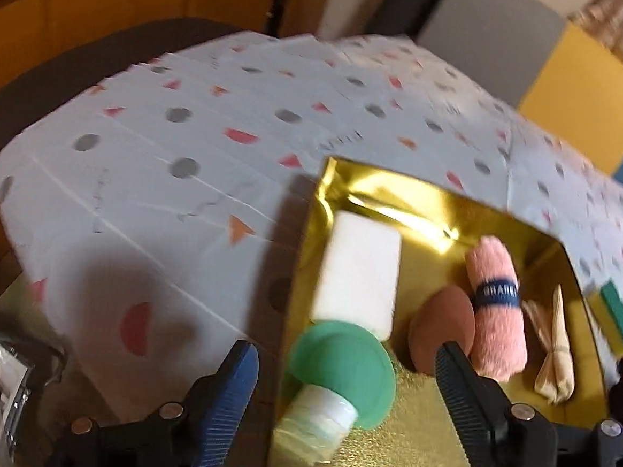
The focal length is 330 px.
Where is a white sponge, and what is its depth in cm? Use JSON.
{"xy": [359, 279], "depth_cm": 23.8}
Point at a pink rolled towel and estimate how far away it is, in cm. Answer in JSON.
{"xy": [498, 306], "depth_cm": 24.2}
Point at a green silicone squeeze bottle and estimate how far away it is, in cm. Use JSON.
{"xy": [340, 375], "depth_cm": 18.0}
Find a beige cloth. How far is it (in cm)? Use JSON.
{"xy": [556, 354], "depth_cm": 23.7}
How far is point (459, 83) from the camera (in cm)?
65.1
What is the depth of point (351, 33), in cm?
119.9
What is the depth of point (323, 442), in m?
0.15
